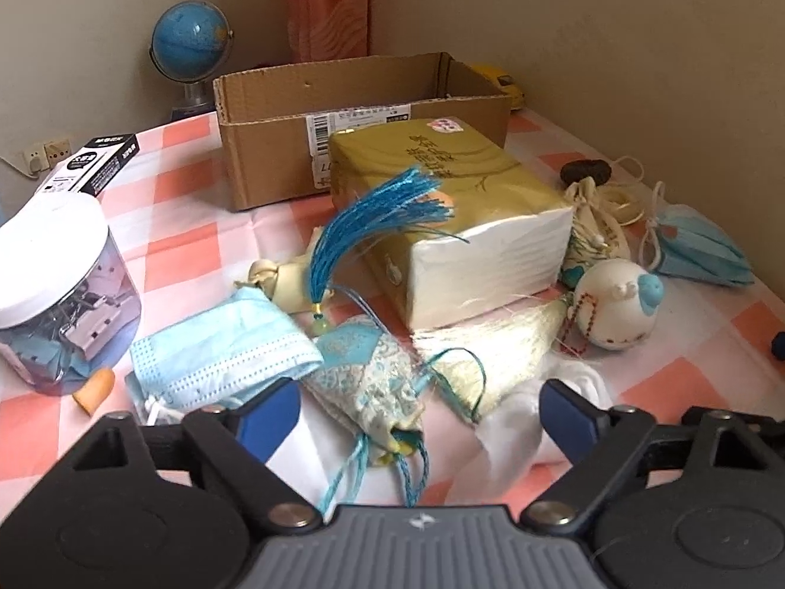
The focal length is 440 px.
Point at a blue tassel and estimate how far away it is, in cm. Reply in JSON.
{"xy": [398, 203], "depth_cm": 20.9}
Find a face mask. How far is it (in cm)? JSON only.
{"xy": [230, 351], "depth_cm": 17.8}
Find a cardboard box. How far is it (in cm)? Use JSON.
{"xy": [270, 139], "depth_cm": 28.0}
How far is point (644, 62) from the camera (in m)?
0.34
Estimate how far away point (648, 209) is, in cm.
34.6
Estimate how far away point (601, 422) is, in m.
0.10
